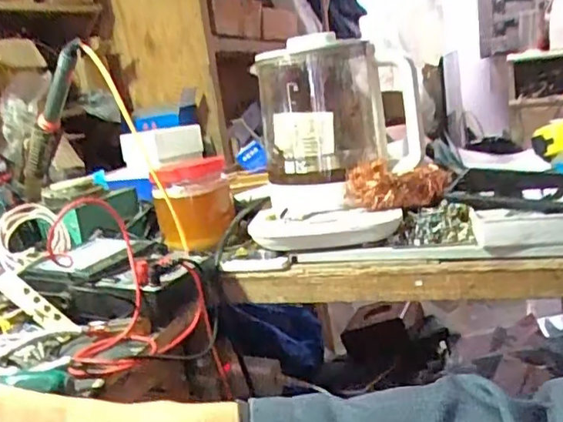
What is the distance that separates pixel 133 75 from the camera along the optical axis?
116.7 centimetres

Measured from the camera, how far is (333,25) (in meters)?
1.897

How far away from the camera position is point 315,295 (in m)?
0.611

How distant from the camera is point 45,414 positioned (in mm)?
293

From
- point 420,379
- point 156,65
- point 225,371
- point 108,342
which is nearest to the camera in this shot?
point 108,342

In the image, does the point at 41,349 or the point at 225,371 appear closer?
the point at 41,349

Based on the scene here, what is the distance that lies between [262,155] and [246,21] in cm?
61.4

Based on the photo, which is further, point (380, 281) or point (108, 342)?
point (380, 281)

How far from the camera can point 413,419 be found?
0.324 metres

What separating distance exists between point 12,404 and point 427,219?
466mm

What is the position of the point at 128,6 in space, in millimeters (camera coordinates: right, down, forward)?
(-293, -391, 1127)

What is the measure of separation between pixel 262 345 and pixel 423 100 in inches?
78.67

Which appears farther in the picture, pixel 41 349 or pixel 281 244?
pixel 281 244

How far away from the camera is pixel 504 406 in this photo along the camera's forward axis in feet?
1.072

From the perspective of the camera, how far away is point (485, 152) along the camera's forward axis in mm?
792

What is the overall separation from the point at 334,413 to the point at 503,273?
28.4cm

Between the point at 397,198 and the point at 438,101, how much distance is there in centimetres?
230.4

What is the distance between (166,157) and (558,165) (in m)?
0.533

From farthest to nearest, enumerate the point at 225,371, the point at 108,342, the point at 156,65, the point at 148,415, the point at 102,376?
the point at 156,65 → the point at 225,371 → the point at 108,342 → the point at 102,376 → the point at 148,415

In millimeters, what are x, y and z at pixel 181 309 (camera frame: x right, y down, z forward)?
(-104, 102, 615)

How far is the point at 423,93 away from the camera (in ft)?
8.586

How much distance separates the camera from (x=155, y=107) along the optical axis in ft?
4.038

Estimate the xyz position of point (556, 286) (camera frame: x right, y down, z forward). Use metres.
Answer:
(0.244, 0.067, 0.528)
